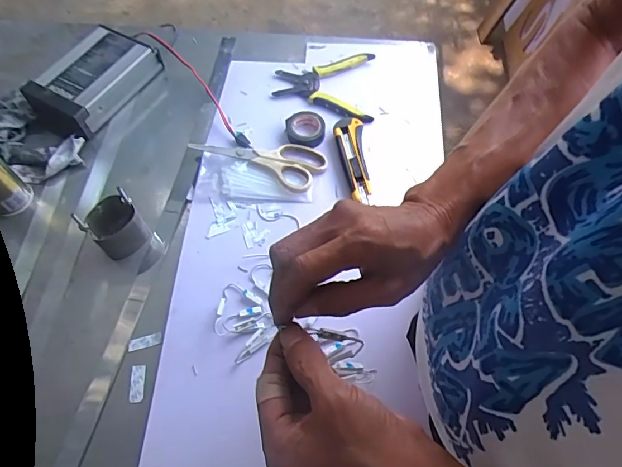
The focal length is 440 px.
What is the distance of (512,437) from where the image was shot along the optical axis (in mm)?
254

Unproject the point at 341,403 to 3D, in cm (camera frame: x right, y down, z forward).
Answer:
(1.7, 9.6, 25.0)

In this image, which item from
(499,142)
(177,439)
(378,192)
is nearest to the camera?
(499,142)

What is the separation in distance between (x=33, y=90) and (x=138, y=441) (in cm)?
53.6

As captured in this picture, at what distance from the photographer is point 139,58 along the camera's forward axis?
0.70 meters

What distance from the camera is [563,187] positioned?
0.23 metres

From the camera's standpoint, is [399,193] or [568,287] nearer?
[568,287]

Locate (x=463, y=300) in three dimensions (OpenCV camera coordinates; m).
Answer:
(0.103, 0.045, 0.300)

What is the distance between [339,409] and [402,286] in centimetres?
9.1

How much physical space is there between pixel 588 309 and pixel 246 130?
540mm

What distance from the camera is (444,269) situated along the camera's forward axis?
1.053 ft

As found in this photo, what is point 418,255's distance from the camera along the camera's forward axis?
0.969 ft

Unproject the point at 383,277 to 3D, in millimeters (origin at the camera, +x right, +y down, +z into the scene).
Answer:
(48, 29, 295)

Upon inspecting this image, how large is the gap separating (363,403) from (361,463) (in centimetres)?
3.1

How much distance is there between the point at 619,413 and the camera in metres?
0.22

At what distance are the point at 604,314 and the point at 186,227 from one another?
488 mm

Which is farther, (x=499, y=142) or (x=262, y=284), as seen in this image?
(x=262, y=284)

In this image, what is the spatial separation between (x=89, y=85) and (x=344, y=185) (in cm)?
41.8

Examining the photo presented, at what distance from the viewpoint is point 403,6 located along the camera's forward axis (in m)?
2.04

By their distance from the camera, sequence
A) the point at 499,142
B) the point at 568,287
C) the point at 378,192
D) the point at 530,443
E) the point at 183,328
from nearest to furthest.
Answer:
the point at 568,287 → the point at 530,443 → the point at 499,142 → the point at 183,328 → the point at 378,192

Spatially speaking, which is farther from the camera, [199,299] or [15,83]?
[15,83]

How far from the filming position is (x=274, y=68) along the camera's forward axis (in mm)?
730

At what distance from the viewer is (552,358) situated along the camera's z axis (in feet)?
0.76
